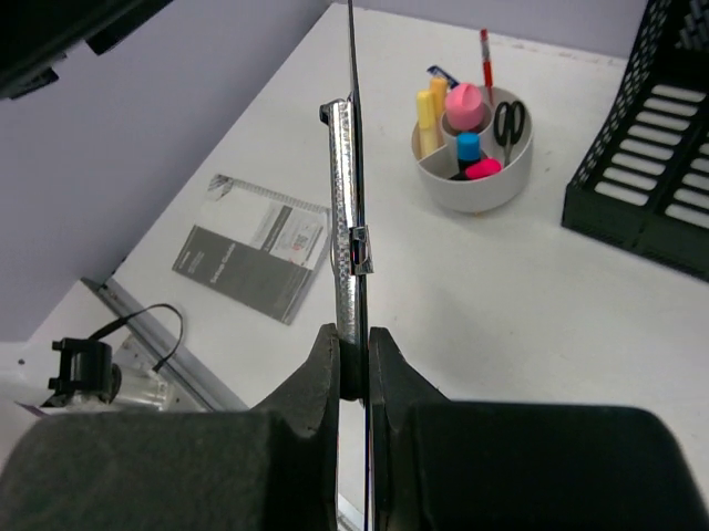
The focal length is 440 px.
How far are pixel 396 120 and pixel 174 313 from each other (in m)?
0.474

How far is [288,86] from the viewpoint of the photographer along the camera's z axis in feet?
2.709

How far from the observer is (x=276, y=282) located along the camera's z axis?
0.647 metres

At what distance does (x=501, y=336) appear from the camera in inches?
20.34

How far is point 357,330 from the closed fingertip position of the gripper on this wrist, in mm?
22

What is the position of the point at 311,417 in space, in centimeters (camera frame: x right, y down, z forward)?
(-0.8, 2.5, 7.2)

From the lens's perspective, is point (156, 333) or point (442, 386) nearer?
point (442, 386)

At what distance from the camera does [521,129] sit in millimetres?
527

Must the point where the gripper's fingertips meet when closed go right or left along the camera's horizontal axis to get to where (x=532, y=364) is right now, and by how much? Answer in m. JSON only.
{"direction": "right", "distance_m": 0.197}

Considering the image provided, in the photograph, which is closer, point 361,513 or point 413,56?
point 361,513

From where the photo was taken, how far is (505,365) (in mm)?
502

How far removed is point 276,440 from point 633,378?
51.8 cm

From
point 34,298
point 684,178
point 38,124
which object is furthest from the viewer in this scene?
point 34,298

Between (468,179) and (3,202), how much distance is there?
2.233 feet

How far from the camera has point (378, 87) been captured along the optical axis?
745mm

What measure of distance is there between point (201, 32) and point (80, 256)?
453 millimetres

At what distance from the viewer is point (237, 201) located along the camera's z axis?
741 mm

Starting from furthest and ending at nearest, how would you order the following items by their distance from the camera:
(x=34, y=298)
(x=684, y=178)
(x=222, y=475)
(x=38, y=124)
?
(x=34, y=298)
(x=38, y=124)
(x=684, y=178)
(x=222, y=475)

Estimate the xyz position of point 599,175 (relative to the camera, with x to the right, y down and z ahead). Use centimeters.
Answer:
(30.5, -11.9, 55.1)

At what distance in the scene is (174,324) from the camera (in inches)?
27.06

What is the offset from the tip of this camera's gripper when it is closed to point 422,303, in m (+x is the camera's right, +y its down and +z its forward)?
(0.083, 0.022, 0.416)

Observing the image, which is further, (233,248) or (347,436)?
(233,248)

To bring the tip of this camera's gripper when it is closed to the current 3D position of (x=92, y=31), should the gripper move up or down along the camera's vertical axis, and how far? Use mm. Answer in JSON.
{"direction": "up", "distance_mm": 115}

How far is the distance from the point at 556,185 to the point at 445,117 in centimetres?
17.6

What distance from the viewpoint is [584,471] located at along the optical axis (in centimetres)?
3.1

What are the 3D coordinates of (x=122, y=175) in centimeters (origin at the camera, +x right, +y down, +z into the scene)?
(-42.2, -16.5, 76.7)

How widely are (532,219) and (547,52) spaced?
0.951 ft
